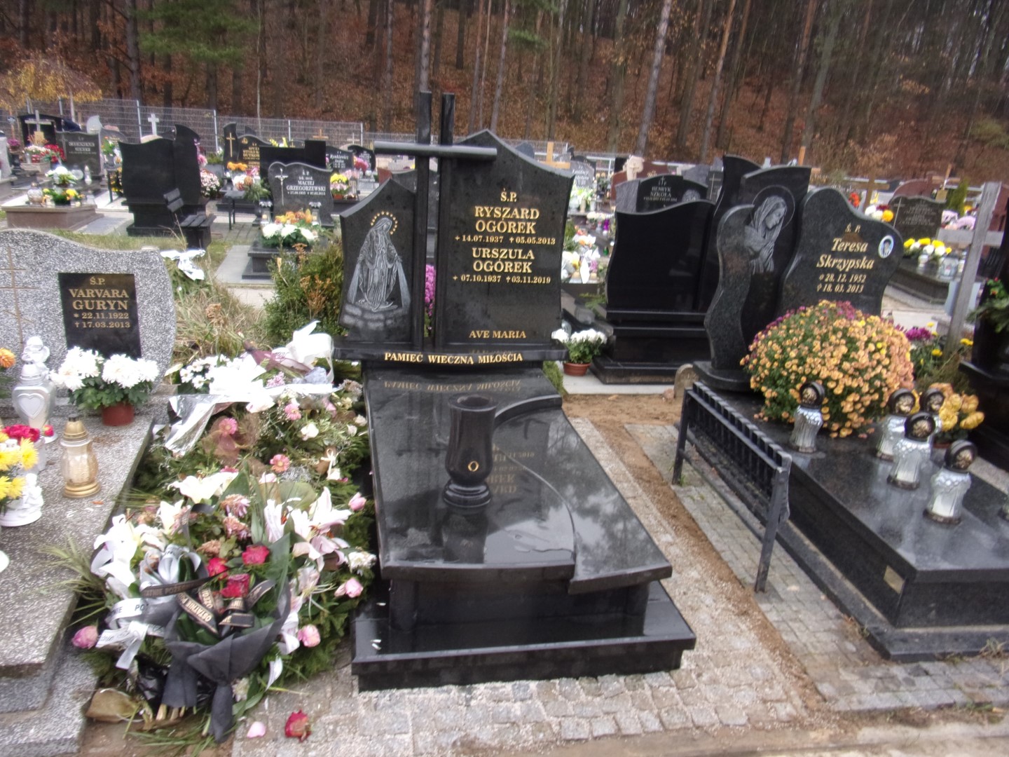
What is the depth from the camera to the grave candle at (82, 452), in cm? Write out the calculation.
Edges: (76, 416), (81, 497)
Real span across the line of sight ≈ 26.5 cm
Span in pixels = sqrt((81 - 76)^2 + (497 - 416)^2) = 81 px
Focal length ≈ 700 px
Distance from the camera = focal length * real span / span in pixels = 700 * 26.5 / 81 = 229.0 cm
